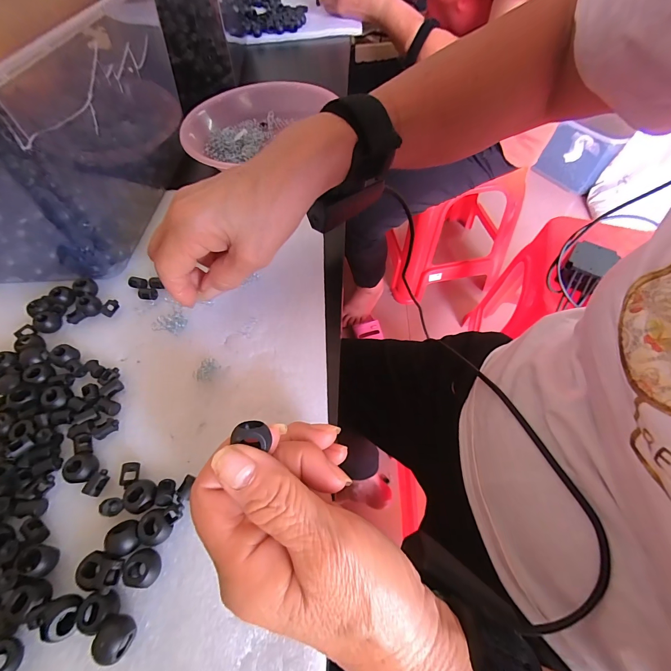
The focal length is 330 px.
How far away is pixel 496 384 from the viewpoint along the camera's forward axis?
11.40 inches

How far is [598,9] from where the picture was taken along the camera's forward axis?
0.641ft

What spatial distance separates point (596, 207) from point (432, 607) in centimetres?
178.3

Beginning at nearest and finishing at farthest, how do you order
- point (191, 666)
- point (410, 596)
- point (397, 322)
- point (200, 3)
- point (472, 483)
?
point (410, 596) < point (191, 666) < point (472, 483) < point (200, 3) < point (397, 322)

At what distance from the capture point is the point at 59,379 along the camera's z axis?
9.18 inches

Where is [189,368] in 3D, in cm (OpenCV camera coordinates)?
(-10.8, 2.4, 24.3)

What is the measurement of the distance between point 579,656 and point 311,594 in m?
0.215

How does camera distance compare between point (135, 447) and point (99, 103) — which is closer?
point (135, 447)

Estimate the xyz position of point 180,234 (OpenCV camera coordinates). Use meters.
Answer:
(-0.093, -0.061, 0.197)

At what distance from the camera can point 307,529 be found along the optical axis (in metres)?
0.125

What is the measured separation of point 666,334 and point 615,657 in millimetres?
195

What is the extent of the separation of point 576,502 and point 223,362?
261 mm

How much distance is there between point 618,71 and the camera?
20.1cm

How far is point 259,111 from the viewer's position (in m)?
0.445

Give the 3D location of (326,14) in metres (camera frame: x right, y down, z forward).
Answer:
(-0.018, -0.637, 0.650)

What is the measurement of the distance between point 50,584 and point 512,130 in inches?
16.97

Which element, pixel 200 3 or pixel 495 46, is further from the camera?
pixel 200 3

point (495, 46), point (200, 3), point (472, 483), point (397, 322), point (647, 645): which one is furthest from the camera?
point (397, 322)

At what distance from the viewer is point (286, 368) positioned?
241mm

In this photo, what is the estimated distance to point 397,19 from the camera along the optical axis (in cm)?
57.0

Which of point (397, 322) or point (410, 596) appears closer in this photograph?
point (410, 596)

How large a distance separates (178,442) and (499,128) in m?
0.335

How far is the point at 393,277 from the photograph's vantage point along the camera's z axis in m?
1.214
